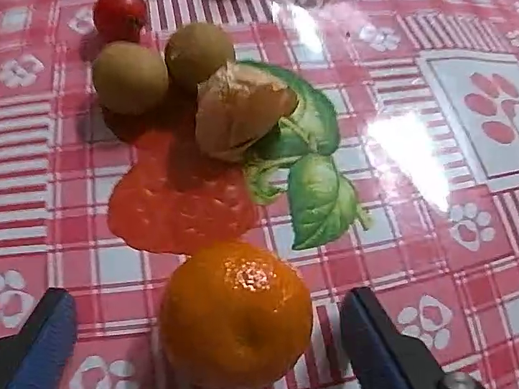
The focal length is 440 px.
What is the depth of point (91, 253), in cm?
13.0
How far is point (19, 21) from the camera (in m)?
0.18
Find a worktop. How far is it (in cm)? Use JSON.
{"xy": [469, 136], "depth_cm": 15.4}
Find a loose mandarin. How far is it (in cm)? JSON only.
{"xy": [237, 314], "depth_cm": 9.3}
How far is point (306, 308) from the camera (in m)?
0.10
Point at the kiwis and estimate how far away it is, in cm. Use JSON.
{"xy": [161, 69], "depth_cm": 14.2}
